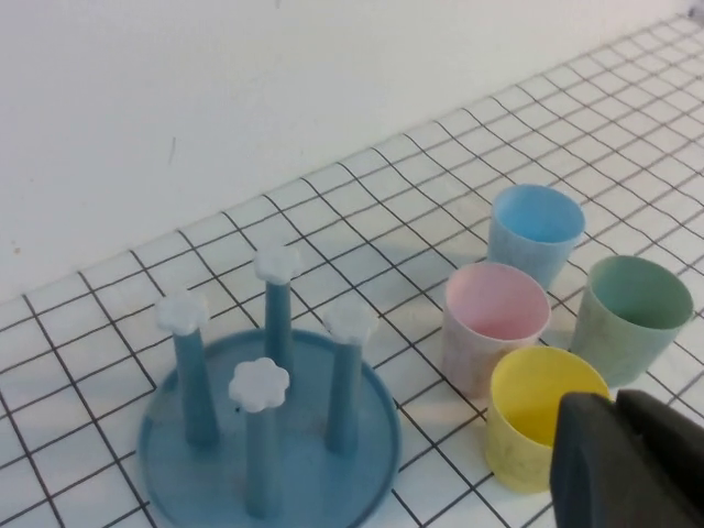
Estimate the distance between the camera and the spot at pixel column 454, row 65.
782 millimetres

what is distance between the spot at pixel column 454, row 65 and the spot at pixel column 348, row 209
234 millimetres

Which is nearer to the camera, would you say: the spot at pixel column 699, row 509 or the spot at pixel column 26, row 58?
the spot at pixel column 699, row 509

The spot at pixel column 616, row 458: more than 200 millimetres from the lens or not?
no

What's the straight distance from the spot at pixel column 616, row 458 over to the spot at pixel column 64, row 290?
576 millimetres

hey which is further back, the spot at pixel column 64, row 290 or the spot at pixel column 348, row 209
the spot at pixel column 348, row 209

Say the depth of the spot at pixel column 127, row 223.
610 millimetres

